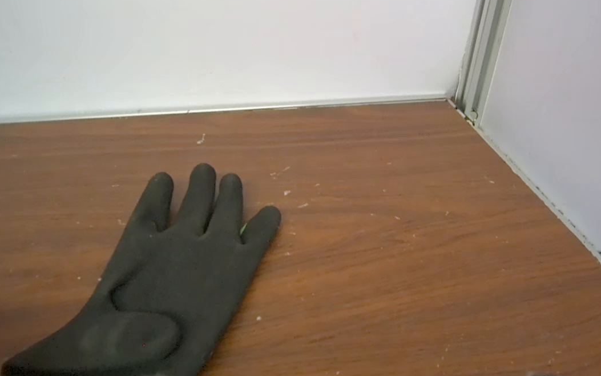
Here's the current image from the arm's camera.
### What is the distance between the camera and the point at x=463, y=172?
~38.1cm

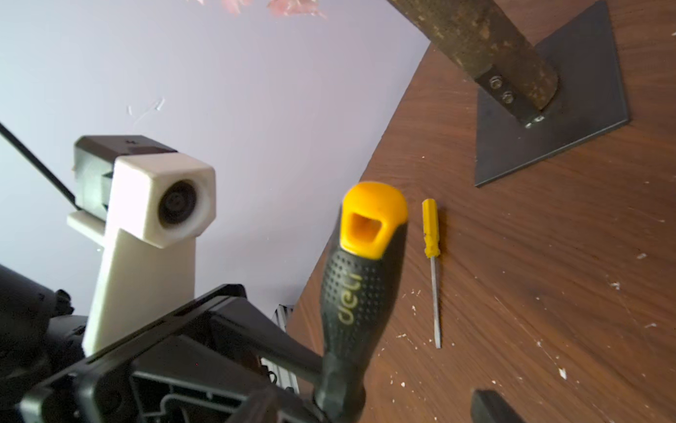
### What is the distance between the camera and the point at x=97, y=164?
~13.5cm

